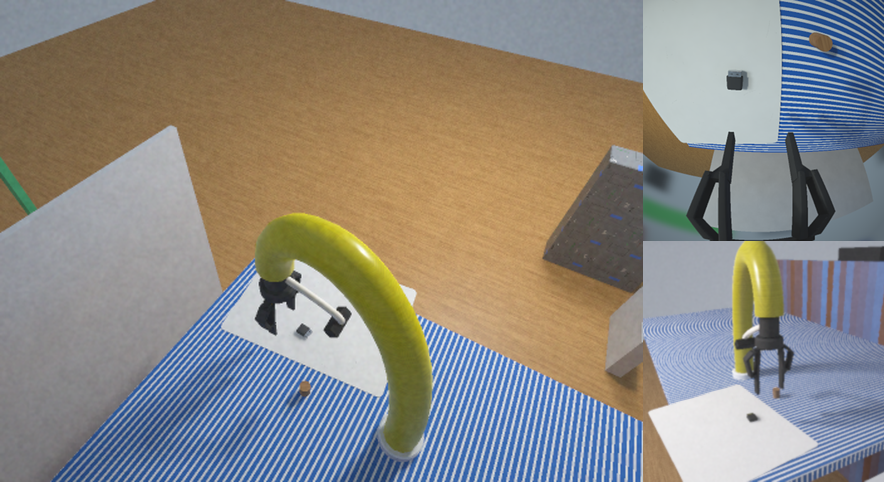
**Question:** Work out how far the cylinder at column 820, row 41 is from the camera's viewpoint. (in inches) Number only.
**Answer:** 4.5

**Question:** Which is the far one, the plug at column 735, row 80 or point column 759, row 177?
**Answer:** point column 759, row 177

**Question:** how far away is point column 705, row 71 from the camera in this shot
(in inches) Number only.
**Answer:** 6.6

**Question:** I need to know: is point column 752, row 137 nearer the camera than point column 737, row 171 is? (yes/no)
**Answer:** yes

